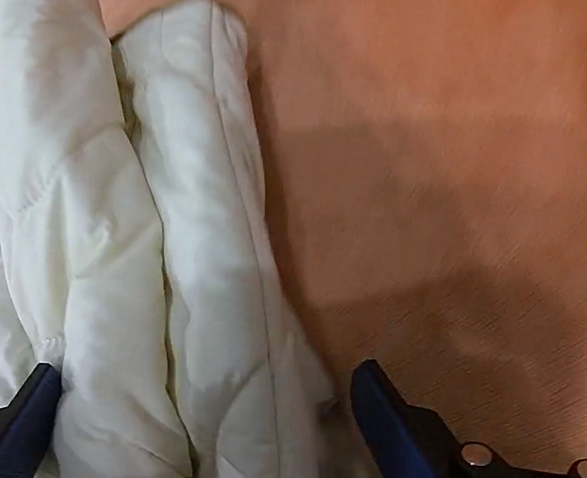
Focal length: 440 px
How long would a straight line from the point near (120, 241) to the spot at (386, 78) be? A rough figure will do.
9 cm
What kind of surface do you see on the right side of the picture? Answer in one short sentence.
It is a plain orange-brown surface with a fine texture.
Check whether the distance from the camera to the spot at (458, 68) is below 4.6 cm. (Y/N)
N
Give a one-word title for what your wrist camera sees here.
Folds
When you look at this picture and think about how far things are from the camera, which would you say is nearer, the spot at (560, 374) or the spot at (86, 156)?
The spot at (560, 374)
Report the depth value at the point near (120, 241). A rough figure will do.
11 cm
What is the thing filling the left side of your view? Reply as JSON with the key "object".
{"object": "folded white quilted fabric"}
